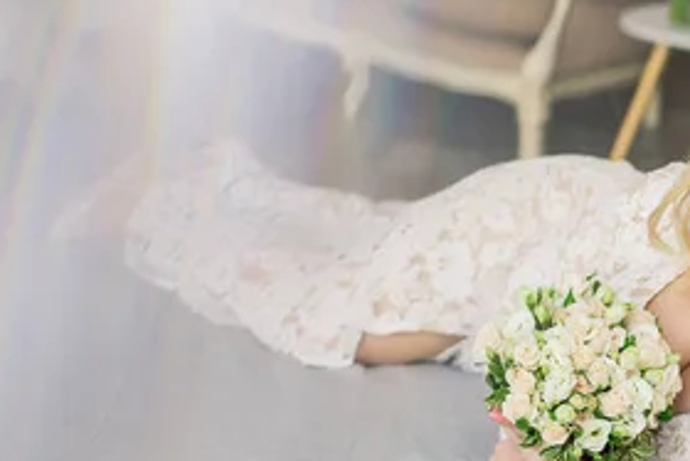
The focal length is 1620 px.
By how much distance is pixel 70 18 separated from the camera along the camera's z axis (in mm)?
1978

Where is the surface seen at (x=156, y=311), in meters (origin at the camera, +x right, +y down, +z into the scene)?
(-0.26, 0.11, 2.28)

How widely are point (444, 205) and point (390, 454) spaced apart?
484 mm

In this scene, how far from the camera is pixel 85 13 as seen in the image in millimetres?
2023

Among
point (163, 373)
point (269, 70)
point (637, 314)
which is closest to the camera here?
point (637, 314)

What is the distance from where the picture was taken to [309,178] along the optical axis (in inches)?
121

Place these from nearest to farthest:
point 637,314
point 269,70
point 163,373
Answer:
point 637,314 < point 163,373 < point 269,70

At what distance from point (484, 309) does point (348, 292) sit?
195mm

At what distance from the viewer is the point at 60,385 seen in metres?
1.95

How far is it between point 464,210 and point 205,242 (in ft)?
1.30

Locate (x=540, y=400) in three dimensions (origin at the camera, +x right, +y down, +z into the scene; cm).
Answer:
(20, 18, 166)

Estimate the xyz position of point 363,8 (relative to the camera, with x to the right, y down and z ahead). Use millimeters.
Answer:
(37, -447, 3260)

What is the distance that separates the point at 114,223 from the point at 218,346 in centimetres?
22

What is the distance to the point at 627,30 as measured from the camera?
332cm

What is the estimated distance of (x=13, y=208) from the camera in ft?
6.26

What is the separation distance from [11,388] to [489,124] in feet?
5.53

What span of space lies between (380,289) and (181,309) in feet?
0.95

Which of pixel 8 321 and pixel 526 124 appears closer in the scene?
pixel 8 321

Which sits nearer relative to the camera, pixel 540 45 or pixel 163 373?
pixel 163 373

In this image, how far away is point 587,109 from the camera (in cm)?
340

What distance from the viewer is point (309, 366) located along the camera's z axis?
2233 millimetres

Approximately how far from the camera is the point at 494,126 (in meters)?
3.36
